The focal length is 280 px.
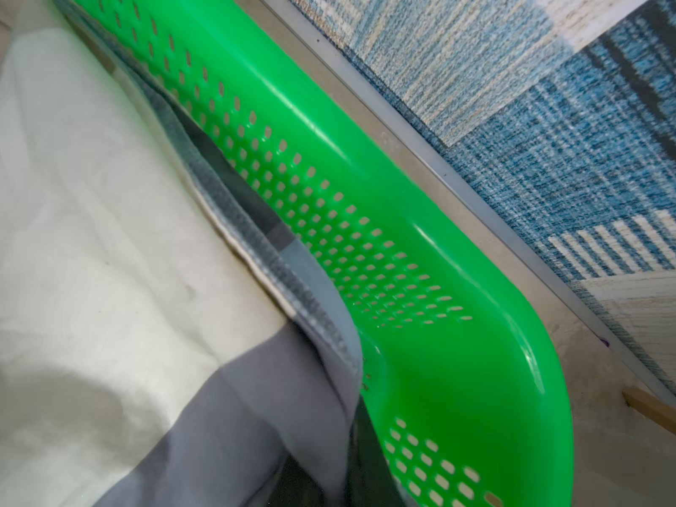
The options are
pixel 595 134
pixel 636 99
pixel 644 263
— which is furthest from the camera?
pixel 644 263

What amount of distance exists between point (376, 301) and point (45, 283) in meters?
0.150

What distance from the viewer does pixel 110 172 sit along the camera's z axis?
0.305 feet

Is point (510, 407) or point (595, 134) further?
point (595, 134)

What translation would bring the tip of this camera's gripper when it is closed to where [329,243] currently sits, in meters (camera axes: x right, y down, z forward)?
(-0.003, -0.055, 0.055)

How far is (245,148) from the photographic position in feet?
0.440

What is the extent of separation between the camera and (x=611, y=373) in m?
0.317

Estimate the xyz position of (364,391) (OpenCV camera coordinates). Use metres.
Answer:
(0.019, 0.090, 0.201)

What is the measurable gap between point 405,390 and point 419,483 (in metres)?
0.046

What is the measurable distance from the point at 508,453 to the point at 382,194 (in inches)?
4.77

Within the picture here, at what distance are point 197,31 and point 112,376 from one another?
0.420 feet

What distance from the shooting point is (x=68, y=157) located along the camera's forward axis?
0.097m

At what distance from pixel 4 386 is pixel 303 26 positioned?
0.957 feet

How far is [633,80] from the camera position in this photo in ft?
0.608

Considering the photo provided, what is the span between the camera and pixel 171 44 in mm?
111

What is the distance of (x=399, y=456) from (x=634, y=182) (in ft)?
0.867

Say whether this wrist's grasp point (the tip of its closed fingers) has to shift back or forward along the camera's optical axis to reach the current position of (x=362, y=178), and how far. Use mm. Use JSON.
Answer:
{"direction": "forward", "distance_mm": 19}

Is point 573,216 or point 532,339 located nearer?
point 532,339

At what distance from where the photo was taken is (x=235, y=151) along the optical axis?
0.138 meters

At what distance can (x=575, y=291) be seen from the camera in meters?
0.347

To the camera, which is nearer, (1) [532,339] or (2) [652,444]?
(1) [532,339]

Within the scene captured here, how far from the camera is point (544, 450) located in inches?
4.79

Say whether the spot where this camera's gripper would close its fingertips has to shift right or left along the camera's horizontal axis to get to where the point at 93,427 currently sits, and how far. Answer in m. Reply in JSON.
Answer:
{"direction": "left", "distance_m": 0.094}

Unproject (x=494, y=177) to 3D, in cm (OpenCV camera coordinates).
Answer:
(15.7, -7.1, 28.7)

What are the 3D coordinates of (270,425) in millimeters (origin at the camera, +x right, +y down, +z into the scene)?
(-18, 42, 74)

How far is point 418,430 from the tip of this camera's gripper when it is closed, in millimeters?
97

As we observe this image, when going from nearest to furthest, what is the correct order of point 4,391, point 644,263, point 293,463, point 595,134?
point 293,463 → point 4,391 → point 595,134 → point 644,263
